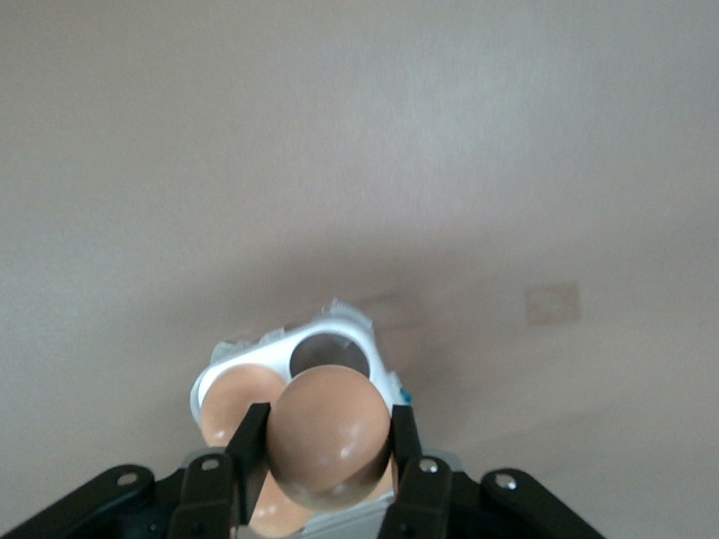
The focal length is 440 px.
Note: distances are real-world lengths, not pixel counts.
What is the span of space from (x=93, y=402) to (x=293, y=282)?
0.147 metres

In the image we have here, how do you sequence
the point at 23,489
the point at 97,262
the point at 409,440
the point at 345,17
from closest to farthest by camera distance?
the point at 409,440 < the point at 345,17 < the point at 97,262 < the point at 23,489

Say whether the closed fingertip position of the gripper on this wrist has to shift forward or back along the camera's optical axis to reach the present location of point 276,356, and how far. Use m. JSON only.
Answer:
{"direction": "forward", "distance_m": 0.060}

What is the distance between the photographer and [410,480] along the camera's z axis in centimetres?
11.1

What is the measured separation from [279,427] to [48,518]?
60mm

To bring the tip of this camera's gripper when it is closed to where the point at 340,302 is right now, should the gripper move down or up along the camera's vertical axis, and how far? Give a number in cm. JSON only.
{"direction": "up", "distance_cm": 4.2}

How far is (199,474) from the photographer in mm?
112

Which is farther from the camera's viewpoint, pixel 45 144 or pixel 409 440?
pixel 45 144

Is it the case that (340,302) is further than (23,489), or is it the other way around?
(23,489)

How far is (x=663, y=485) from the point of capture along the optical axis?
25.4cm

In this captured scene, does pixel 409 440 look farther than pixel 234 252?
No

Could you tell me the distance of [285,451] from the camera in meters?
0.133

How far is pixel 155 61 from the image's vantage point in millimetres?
234

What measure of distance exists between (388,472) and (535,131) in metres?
0.183

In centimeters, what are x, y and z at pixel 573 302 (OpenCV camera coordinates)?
(11.8, 1.8, 24.1)

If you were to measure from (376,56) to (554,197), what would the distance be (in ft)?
0.396

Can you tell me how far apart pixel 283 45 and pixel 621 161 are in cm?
19.0

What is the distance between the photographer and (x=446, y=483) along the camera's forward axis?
0.359 feet

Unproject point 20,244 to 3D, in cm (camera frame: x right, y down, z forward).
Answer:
(-20.0, -1.6, 25.2)

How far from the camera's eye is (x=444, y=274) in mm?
243

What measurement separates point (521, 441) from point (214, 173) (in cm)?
23.5

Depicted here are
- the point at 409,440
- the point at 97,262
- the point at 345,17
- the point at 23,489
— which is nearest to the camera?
the point at 409,440

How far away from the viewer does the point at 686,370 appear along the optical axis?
0.798ft

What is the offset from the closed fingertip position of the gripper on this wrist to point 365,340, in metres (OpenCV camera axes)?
(0.013, -0.024, 0.058)

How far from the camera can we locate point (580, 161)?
0.230m

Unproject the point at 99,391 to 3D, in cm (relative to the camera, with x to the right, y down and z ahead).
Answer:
(-16.1, 7.3, 26.3)

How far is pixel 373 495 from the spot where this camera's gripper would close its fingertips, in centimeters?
5.9
